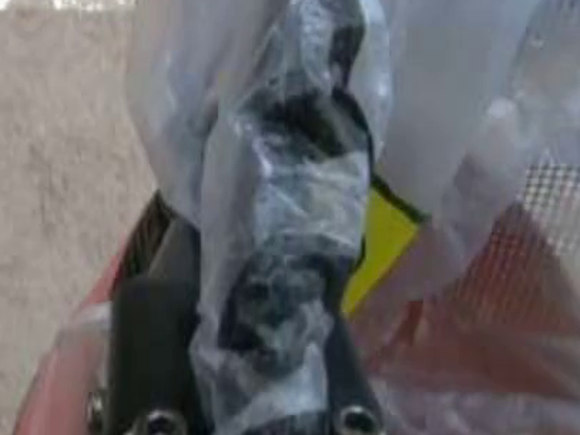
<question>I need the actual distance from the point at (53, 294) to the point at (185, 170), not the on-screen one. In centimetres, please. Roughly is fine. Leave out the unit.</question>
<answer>41</answer>
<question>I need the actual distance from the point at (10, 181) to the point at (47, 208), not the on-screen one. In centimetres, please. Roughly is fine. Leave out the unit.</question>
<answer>3</answer>
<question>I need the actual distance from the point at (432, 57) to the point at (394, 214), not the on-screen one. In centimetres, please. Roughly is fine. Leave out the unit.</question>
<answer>3</answer>
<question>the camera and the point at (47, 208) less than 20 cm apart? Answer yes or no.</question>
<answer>no</answer>
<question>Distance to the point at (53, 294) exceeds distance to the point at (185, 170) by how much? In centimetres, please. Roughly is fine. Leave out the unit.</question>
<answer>38</answer>
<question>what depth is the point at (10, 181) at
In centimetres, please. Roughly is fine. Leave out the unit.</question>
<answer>51</answer>
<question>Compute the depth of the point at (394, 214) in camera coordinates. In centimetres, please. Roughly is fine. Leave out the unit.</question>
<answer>14</answer>
